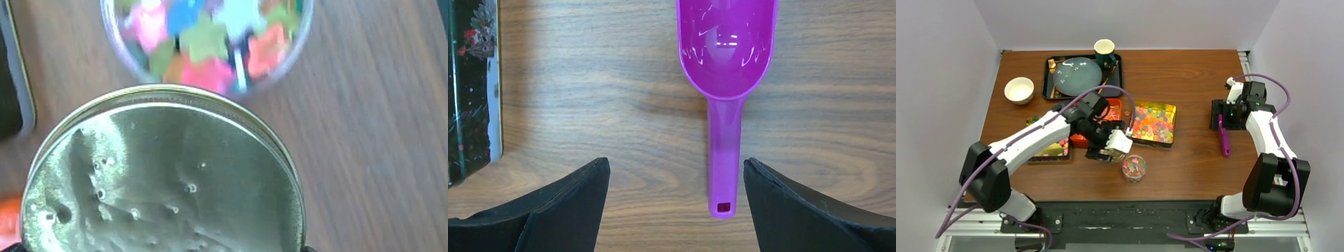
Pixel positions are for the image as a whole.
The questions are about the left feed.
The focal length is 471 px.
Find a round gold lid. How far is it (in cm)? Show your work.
Position in the image: (164, 217)
Edges: (21, 216), (304, 216)
Size in pixels = 304 - 21 = 283 px
Physical size ≈ 7.5 cm
Depth = focal length × physical size / size in pixels = 471 × 7.5 / 283 = 12.5 cm
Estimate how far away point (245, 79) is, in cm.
19.7
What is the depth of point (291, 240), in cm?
12.5
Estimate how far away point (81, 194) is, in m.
0.12
